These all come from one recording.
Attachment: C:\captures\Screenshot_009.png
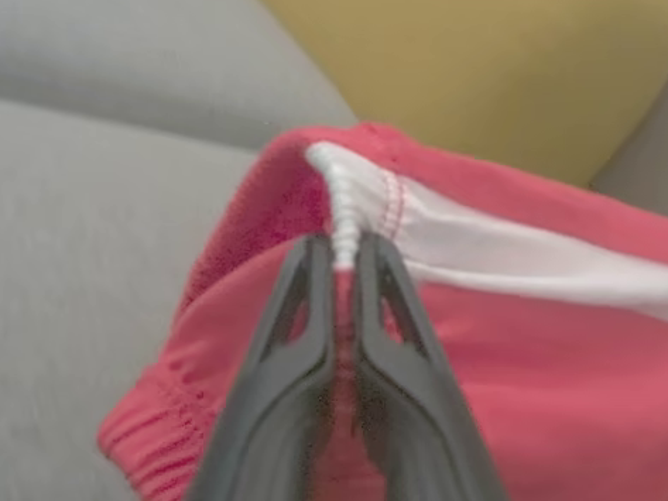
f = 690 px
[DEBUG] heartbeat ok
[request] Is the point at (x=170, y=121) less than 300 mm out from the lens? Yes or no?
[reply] No
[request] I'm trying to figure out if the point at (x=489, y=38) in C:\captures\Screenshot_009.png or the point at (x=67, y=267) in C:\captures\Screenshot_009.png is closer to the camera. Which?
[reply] point at (x=67, y=267) in C:\captures\Screenshot_009.png
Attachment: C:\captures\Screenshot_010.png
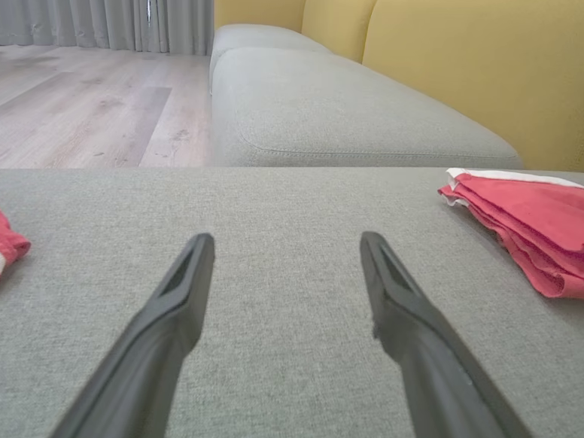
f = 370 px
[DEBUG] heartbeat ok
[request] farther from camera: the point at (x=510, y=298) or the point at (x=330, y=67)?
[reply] point at (x=330, y=67)
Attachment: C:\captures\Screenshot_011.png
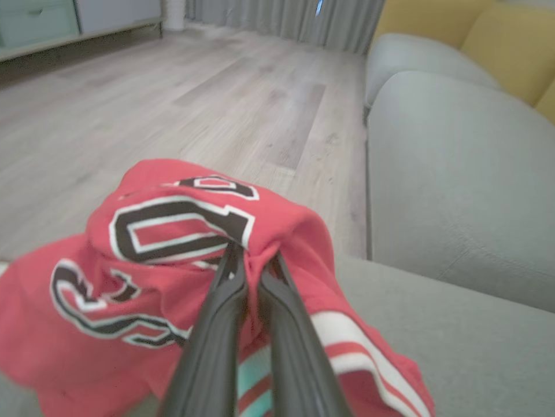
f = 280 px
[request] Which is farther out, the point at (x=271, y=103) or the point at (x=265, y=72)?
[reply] point at (x=265, y=72)
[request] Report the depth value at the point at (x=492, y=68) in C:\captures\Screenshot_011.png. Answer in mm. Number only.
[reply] 1645
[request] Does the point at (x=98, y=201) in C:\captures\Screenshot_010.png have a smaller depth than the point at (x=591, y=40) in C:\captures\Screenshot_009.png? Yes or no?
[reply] Yes
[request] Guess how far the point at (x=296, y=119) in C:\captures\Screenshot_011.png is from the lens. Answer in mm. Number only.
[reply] 1547
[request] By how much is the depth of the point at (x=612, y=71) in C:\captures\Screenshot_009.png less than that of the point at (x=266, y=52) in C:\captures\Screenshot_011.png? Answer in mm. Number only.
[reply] 1740
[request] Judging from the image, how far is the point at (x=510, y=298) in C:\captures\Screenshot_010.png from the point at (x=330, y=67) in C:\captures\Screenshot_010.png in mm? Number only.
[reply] 988
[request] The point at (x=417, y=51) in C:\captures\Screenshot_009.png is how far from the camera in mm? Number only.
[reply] 832
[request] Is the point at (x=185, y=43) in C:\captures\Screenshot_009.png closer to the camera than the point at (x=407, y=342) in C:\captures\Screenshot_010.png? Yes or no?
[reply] No
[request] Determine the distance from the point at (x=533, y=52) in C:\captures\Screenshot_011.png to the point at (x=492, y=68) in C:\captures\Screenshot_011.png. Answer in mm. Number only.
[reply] 302
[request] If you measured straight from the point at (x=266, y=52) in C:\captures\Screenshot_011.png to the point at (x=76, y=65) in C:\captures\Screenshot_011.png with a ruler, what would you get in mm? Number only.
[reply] 1533
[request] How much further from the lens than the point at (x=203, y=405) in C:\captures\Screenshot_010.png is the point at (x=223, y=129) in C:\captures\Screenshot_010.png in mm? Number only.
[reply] 579
